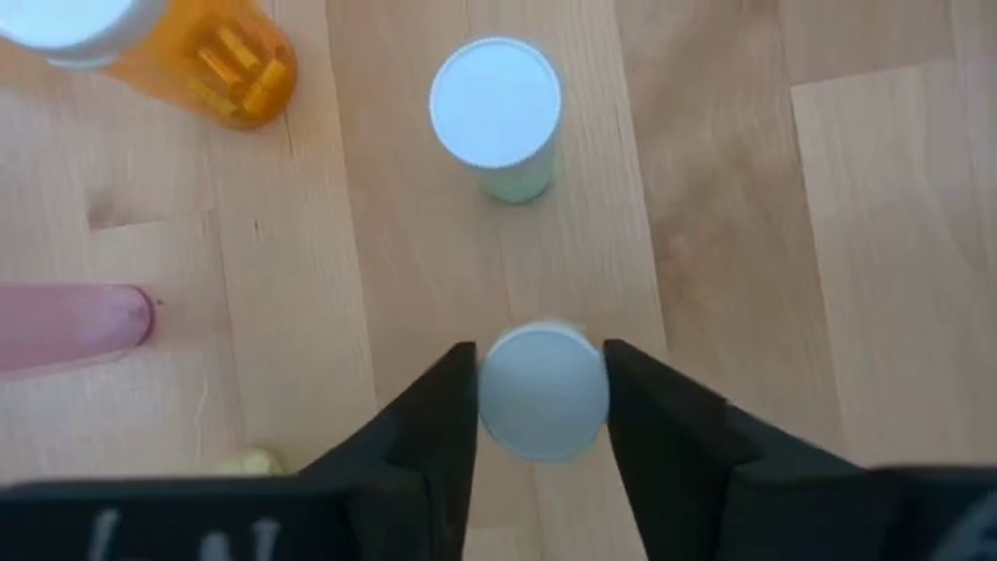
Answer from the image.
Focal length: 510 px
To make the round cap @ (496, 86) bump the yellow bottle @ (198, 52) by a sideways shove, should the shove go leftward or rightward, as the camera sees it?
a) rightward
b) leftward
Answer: b) leftward
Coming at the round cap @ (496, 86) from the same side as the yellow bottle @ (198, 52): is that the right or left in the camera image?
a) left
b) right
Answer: a) left
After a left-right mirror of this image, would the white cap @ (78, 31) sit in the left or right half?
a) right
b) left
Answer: a) right
